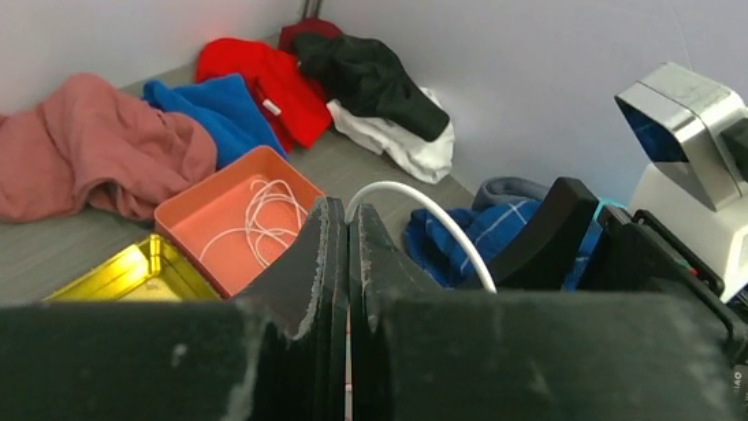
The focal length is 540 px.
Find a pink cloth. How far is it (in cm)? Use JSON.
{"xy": [93, 148], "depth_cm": 59.3}
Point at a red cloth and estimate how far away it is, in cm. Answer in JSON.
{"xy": [289, 97], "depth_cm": 79.9}
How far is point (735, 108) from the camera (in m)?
0.172
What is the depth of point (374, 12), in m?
0.912
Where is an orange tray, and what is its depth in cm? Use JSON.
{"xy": [209, 209], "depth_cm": 69.6}
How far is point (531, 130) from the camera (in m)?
0.794
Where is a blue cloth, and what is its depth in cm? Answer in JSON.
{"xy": [222, 104], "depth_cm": 75.8}
